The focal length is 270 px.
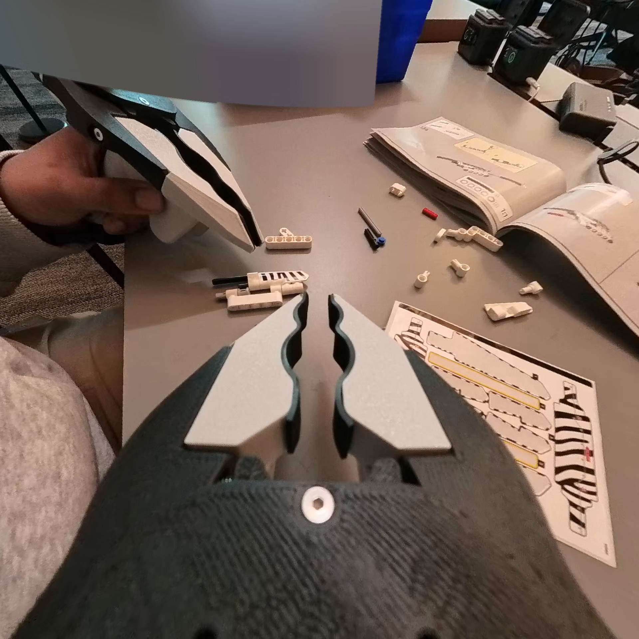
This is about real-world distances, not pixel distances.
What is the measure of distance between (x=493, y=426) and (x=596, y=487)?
2.35 inches

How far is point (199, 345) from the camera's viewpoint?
0.182 m

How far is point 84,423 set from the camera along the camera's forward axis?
17.5 centimetres

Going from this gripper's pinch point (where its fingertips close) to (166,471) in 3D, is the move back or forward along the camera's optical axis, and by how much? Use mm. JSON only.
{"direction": "back", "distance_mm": 94}

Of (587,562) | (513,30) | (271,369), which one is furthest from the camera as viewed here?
(513,30)

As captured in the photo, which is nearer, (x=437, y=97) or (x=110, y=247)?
(x=437, y=97)

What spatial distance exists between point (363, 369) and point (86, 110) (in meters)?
0.194

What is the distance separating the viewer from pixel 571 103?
38.3 centimetres

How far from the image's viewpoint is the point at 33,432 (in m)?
0.151

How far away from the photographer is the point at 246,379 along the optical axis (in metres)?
0.082

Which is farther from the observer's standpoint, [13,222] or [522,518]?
[13,222]

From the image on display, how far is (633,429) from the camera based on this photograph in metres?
0.171

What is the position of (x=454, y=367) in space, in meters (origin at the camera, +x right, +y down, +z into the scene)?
(0.091, 0.033, 0.182)

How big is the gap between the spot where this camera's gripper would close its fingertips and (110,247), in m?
1.309

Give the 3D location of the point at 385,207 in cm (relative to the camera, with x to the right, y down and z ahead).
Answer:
(6.7, -11.3, 27.1)

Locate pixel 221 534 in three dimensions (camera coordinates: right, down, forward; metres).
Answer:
(-0.017, 0.037, 0.046)

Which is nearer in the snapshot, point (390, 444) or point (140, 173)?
point (390, 444)

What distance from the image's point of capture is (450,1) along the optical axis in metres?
0.623

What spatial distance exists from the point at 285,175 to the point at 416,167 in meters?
0.139

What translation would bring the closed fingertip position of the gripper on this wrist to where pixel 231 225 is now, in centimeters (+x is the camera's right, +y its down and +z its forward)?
(-5.9, -4.8, 2.7)

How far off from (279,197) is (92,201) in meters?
0.149

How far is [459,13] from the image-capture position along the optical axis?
1.870ft

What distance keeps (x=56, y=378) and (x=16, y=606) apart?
129 mm

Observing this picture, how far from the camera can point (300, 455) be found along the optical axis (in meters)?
0.152

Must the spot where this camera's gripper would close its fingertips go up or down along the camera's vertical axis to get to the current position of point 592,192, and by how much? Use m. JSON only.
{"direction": "up", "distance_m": 0.105}

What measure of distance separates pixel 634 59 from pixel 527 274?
1996 millimetres

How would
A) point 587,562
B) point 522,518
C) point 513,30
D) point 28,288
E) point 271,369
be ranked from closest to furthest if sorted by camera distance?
point 522,518
point 271,369
point 587,562
point 513,30
point 28,288
